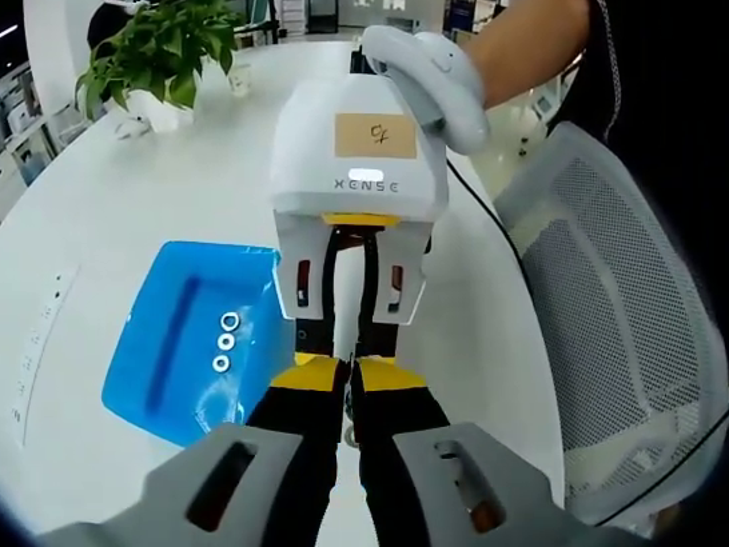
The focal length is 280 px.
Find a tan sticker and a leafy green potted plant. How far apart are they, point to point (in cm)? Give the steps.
Tan sticker: pixel (362, 134), depth ~ 8.3 cm
Leafy green potted plant: pixel (148, 64), depth ~ 35.8 cm
Gap in the image plane ~ 46.6 cm
Depth gap = 35.8 - 8.3 = 27.5 cm
Total distance = sqrt(gap in the image plane**2 + depth gap**2) = sqrt(46.6**2 + 27.5**2) = 54.1 cm
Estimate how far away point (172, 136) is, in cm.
50.4
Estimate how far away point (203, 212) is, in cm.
33.5
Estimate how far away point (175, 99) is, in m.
0.430
